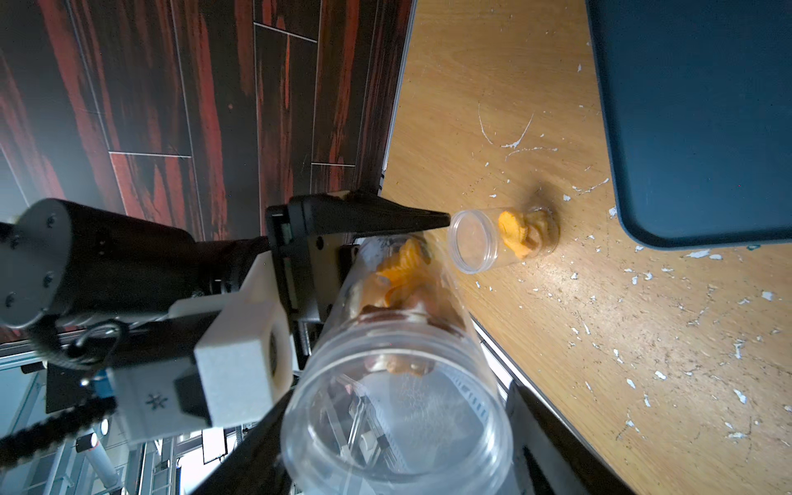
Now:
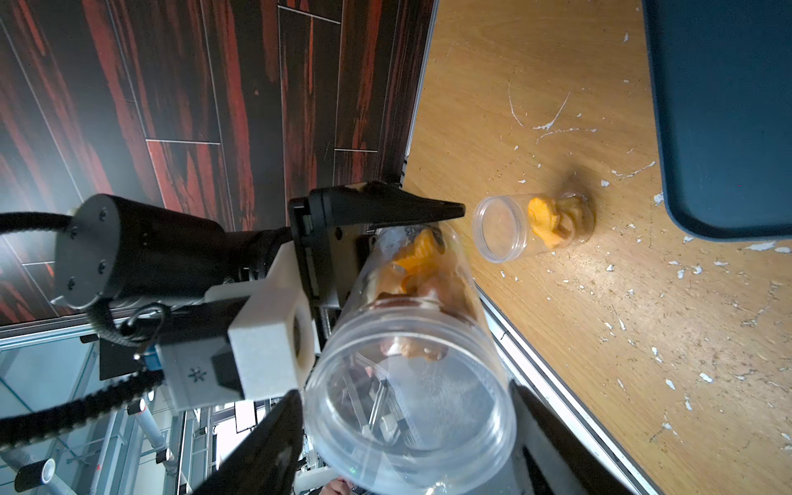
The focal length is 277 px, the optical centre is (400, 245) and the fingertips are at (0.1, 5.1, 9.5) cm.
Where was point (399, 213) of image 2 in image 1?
[384, 222]
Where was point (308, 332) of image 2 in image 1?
[285, 349]
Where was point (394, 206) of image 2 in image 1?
[378, 214]
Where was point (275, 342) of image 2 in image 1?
[248, 361]
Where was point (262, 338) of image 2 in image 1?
[234, 357]
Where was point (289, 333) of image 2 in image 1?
[265, 351]
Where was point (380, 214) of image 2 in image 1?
[364, 223]
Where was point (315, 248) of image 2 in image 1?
[295, 258]
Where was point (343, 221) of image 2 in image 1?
[325, 230]
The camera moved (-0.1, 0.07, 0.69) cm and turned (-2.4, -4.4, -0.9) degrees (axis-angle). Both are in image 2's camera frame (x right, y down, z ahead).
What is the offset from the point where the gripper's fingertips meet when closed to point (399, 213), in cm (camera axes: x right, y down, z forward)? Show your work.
Same point in image 1: (384, 222)
Lens distortion: small
Without the rotation = (384, 222) rotated by (2.4, 4.4, 0.9) degrees = (406, 210)
Disparity in x = 406 - 399 = 7 px, too small to triangulate
Depth by eye ≈ 15.2 cm
Right of the camera ≈ 0.0 cm
Down from the camera ≈ -1.6 cm
Offset = (right, down, depth) - fingertips = (0.0, -1.6, 15.2) - (0.1, 5.1, 9.5) = (-0.1, -6.7, 5.7) cm
Between the fingers? no
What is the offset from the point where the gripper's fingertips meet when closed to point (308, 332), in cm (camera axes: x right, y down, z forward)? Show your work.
Same point in image 1: (285, 349)
Lens distortion: small
Without the rotation = (285, 349) rotated by (2.4, 4.4, 0.9) degrees = (309, 332)
Disparity in x = 309 - 308 = 1 px, too small to triangulate
Depth by eye ≈ 11.4 cm
Right of the camera ≈ -3.8 cm
Down from the camera ≈ 3.4 cm
Offset = (right, down, depth) - fingertips = (-3.8, 3.4, 11.4) - (0.1, 5.1, 9.5) = (-3.9, -1.7, 1.9) cm
Between the fingers? no
